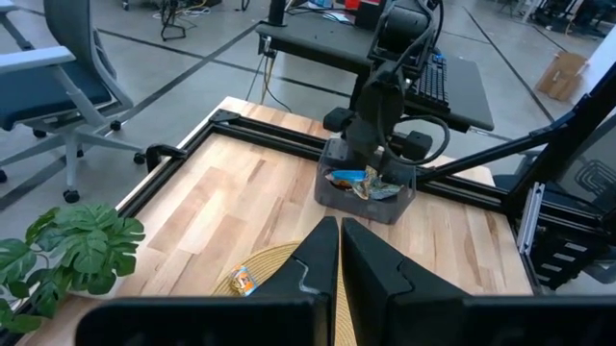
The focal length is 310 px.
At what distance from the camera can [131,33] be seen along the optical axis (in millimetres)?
3072

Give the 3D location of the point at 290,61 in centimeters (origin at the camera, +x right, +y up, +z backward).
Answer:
(-21.8, 120.3, -328.4)

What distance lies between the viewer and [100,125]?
1.420 meters

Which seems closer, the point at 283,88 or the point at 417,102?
the point at 417,102

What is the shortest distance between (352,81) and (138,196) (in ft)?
9.467

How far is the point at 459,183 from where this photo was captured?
2.439ft

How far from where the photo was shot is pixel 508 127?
2.839 meters

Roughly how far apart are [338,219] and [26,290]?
462 mm

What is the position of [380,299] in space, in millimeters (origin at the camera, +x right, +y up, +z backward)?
(14, -25, -63)

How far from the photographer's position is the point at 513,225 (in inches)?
27.16

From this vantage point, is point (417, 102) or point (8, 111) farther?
point (8, 111)

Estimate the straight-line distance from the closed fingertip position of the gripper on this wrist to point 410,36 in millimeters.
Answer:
399

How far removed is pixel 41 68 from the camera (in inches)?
54.82

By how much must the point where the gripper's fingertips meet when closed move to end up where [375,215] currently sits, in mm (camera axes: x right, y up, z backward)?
(119, -60, -512)

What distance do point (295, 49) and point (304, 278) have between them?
0.986 meters

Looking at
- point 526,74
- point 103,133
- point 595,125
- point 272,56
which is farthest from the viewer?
point 526,74

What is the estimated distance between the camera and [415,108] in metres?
0.921

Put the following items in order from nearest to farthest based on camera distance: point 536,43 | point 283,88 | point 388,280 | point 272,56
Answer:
point 388,280 → point 272,56 → point 283,88 → point 536,43

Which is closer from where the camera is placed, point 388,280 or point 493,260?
point 388,280

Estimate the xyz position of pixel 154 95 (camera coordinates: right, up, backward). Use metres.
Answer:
(-1.177, 0.605, -2.333)

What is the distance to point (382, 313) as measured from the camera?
2.46 inches

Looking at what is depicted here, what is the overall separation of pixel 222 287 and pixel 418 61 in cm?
43.3

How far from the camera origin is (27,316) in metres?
0.344

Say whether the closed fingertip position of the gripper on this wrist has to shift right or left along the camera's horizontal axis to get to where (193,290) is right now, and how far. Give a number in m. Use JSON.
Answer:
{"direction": "left", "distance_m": 0.183}

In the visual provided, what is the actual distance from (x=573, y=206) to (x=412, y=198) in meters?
0.451

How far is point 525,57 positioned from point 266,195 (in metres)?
5.530

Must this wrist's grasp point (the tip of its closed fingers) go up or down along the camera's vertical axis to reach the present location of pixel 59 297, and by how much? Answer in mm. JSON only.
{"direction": "down", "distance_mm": 120}
